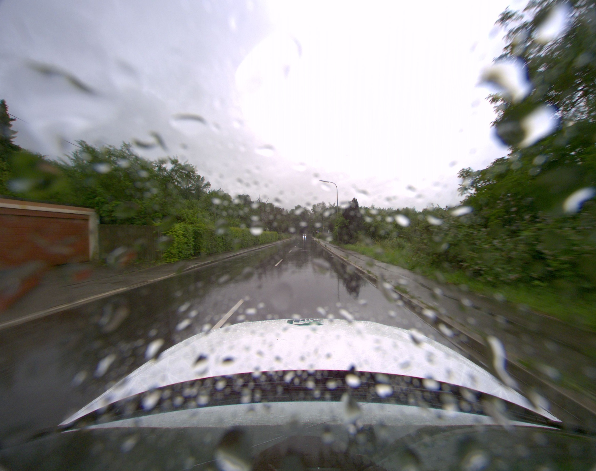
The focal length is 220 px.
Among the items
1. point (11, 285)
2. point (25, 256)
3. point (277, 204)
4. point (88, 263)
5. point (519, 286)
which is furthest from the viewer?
point (277, 204)

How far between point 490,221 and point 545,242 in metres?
1.86

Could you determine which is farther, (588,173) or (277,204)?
(277,204)

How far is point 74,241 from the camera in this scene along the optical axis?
10.7 metres

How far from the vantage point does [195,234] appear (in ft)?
48.5

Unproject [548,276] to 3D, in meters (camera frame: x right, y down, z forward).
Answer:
(5.86, 0.98, 5.30)

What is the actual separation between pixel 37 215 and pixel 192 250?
6505 millimetres

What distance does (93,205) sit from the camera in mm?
12267

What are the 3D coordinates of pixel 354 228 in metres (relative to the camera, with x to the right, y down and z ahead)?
(6.03, -0.61, 25.63)

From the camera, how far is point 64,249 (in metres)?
10.3

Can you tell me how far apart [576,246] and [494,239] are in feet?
8.54

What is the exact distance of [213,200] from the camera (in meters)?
58.8

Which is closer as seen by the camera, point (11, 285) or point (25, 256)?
point (11, 285)

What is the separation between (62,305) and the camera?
4.81 m

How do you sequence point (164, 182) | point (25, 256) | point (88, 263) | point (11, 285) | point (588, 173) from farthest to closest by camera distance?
point (164, 182) > point (88, 263) > point (25, 256) > point (11, 285) > point (588, 173)

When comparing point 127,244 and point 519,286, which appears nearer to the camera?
point 519,286

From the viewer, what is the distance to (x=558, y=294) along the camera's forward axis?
14.9ft

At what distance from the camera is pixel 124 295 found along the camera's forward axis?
1172 centimetres

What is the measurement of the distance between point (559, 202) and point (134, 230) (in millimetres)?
16963

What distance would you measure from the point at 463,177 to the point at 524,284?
6.02 m

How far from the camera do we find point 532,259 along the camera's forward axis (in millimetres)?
6256

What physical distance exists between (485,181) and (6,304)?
15.1 metres

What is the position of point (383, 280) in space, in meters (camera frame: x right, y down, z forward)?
(2.46, 1.37, 6.71)
